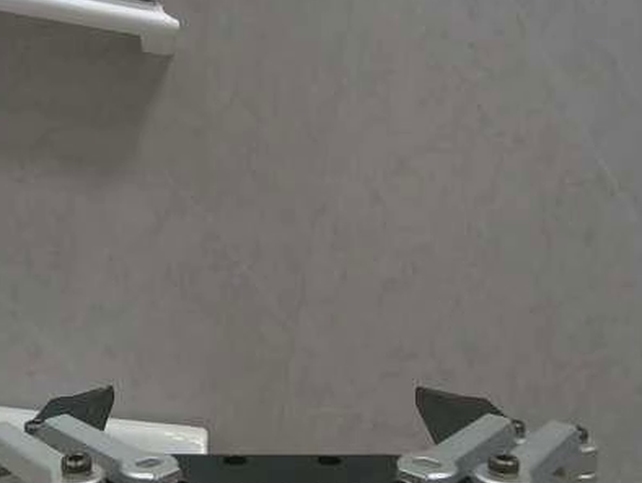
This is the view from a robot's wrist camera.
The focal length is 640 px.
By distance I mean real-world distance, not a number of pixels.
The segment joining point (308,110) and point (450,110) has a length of 15.1 cm.
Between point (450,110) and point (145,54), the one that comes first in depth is point (145,54).
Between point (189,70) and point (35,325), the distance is 29.6 cm.
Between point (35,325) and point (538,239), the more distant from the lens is point (538,239).
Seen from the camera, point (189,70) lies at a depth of 60.7 cm.
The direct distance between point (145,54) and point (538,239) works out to 46.2 cm.
